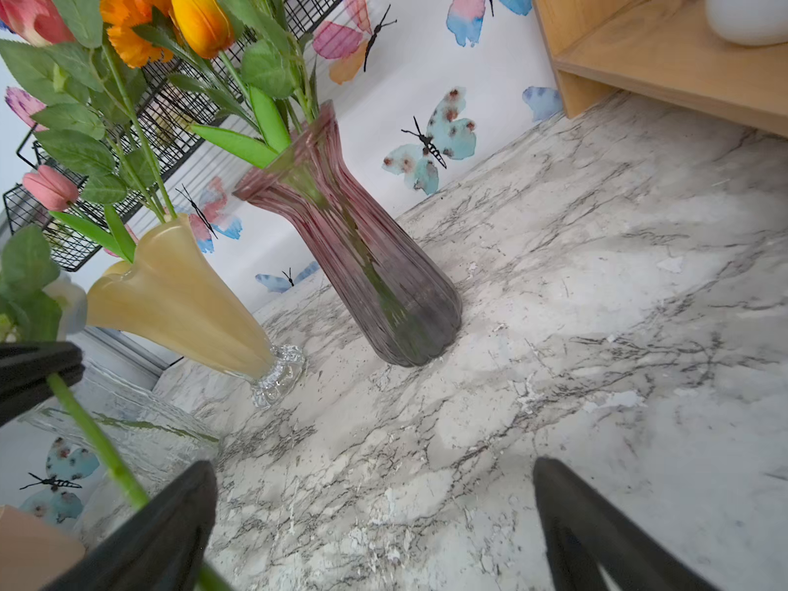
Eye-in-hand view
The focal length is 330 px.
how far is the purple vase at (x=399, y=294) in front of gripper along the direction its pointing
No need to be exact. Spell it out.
Nineteen centimetres.
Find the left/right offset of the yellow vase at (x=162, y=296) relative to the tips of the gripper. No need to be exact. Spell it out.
Twenty centimetres left.
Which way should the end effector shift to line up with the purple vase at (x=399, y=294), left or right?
Right.
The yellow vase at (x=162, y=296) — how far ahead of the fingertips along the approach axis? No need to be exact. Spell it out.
Twenty-two centimetres.
